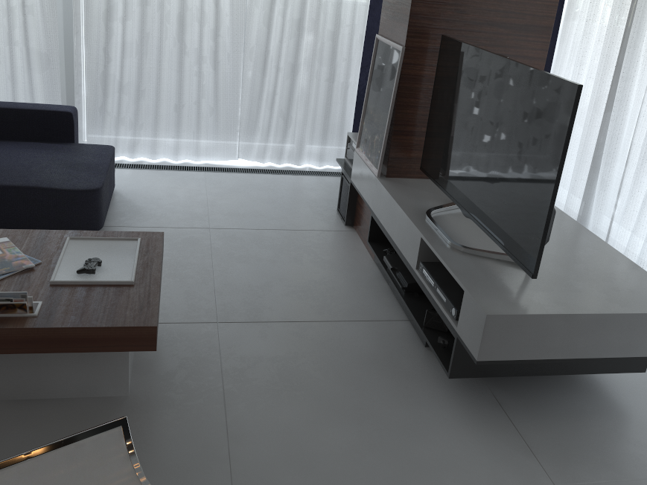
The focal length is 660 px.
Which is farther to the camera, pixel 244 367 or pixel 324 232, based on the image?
pixel 324 232

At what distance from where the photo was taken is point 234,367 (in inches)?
106

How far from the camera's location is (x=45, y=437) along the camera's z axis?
2.23m

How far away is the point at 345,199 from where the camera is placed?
420cm

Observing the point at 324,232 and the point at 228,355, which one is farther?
the point at 324,232

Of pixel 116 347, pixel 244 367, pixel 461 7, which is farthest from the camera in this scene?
pixel 461 7

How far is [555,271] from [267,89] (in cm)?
294

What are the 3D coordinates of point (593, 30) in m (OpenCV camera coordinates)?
(1.76, -1.38, 4.19)

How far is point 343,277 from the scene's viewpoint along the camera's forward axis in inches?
139

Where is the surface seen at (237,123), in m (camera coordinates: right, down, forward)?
(-0.66, -0.91, 4.96)

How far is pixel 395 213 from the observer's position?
3.21 m

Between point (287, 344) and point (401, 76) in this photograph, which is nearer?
point (287, 344)

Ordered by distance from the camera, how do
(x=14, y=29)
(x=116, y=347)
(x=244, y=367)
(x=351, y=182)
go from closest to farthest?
(x=116, y=347) < (x=244, y=367) < (x=351, y=182) < (x=14, y=29)

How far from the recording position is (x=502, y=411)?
8.61 feet

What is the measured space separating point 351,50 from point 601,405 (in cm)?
316

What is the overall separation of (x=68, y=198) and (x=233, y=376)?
1526 millimetres

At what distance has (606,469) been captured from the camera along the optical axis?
2.39 metres

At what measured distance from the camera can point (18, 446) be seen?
2.19m

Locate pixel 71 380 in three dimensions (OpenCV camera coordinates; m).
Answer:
(-0.90, 0.49, 2.39)

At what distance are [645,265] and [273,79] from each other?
282cm

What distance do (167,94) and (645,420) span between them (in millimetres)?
3702

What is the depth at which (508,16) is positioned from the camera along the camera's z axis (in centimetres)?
330

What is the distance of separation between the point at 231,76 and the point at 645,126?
281cm
